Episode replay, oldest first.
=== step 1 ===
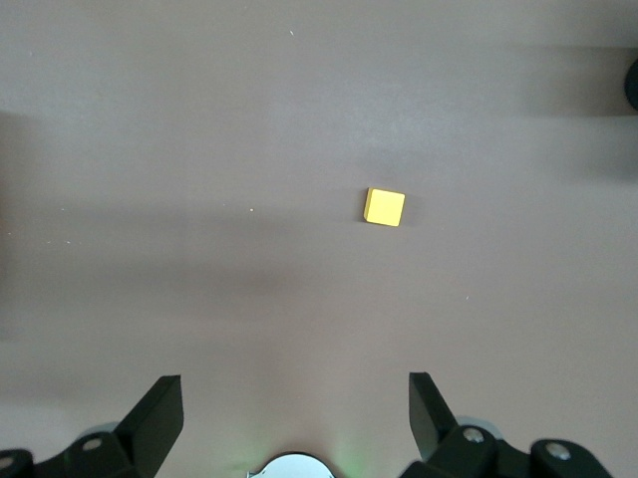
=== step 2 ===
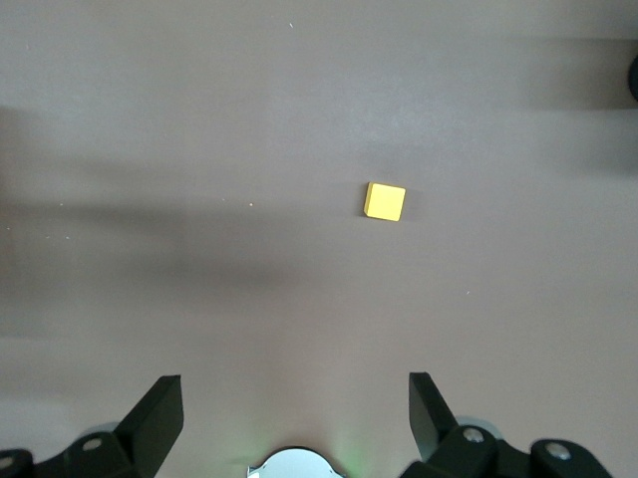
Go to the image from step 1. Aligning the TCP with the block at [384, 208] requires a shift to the right.
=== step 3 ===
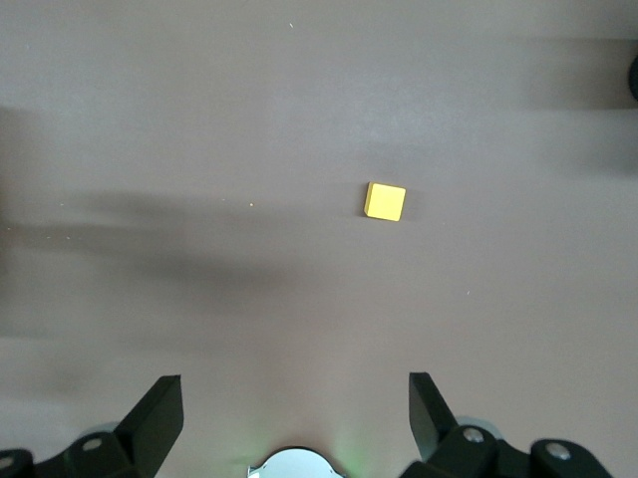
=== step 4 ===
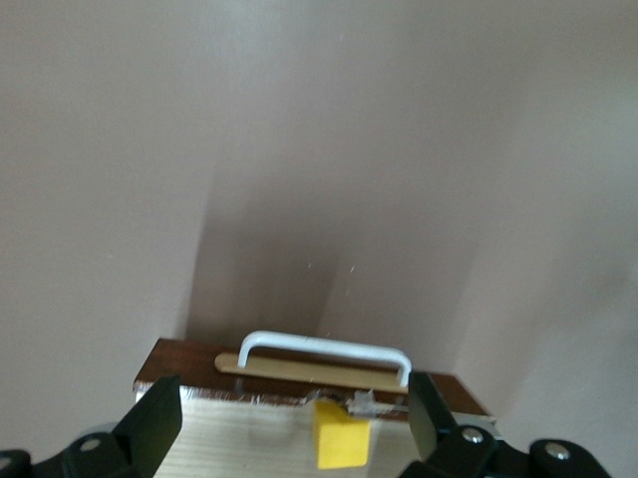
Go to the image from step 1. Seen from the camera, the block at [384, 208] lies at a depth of 58 centimetres.
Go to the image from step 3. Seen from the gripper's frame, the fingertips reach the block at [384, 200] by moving 11 centimetres right, 7 centimetres up and 42 centimetres forward.
